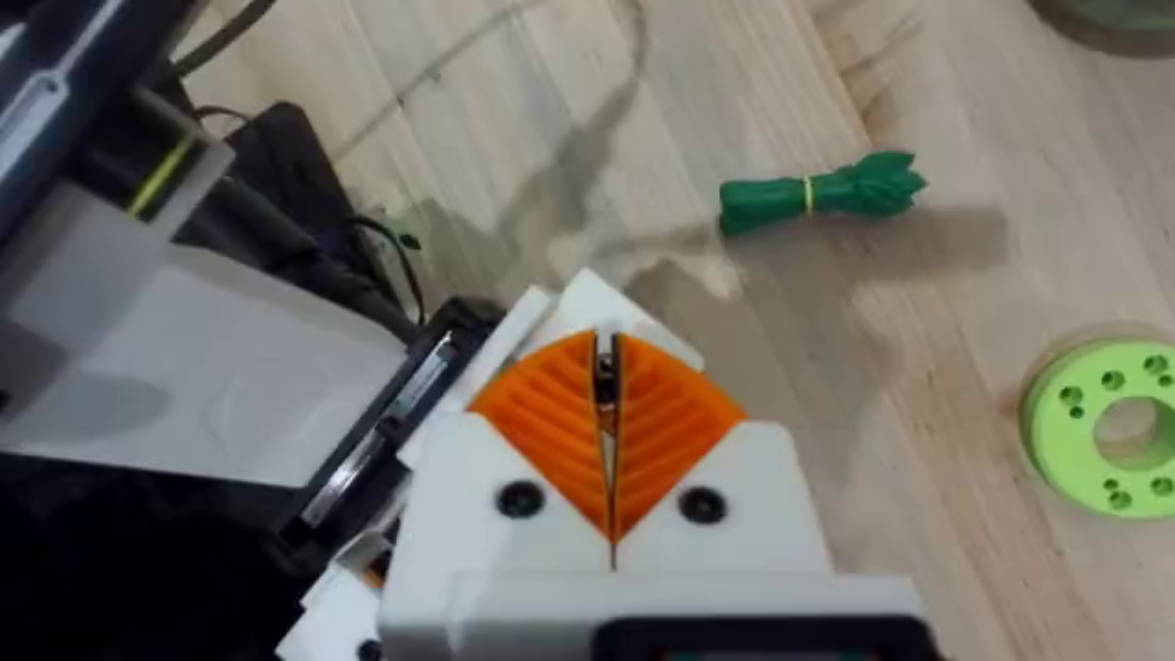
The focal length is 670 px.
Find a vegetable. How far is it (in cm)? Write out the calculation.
Position in the image: (817, 191)
Edge pixels: (719, 211), (922, 177)
Size in pixels = sqrt((922 - 719)**2 + (211 - 177)**2) = 206 px
Actual size ~ 9.8 cm
Depth = focal length * actual size / size in pixels = 670 * 9.8 / 206 = 31.9 cm
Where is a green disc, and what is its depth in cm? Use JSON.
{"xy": [1106, 426], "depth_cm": 34.4}
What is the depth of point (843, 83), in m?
0.35
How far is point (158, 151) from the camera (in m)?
0.13
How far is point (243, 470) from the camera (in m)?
0.19
